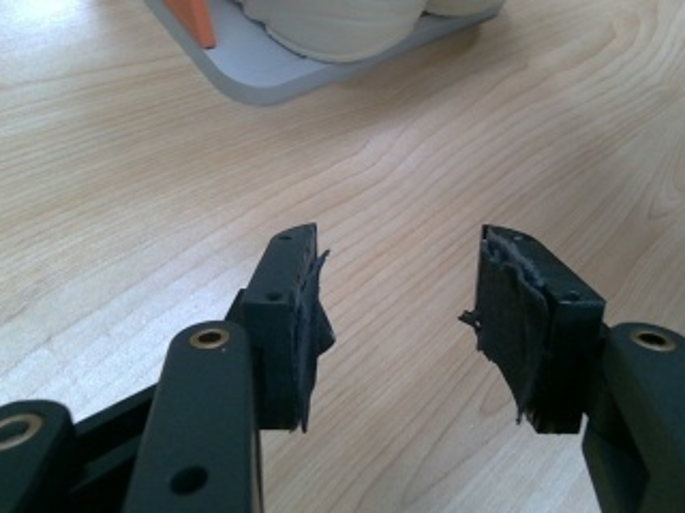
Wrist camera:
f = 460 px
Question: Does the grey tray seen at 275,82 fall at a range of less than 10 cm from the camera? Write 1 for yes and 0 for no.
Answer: 0

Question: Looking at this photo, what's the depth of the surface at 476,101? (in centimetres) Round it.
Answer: Depth: 28 cm.

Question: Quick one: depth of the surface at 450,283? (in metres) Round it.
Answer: That's 0.21 m.

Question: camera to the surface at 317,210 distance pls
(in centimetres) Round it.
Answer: Looks like 21 cm.

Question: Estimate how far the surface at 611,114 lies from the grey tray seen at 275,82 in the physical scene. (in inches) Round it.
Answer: About 10 in, straight-line.

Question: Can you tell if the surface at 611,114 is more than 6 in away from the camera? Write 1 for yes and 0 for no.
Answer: 1

